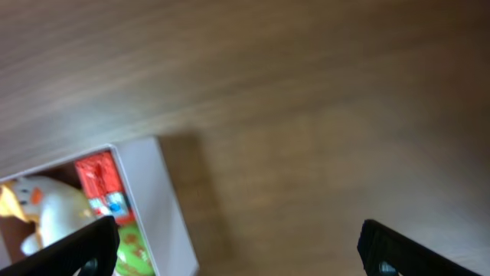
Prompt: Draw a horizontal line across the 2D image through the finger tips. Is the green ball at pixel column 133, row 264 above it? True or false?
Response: false

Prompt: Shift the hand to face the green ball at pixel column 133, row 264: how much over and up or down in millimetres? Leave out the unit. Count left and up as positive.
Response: +116, -159

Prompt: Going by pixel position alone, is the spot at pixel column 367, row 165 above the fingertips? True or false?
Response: true

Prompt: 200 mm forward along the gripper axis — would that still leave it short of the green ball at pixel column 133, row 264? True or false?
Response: false

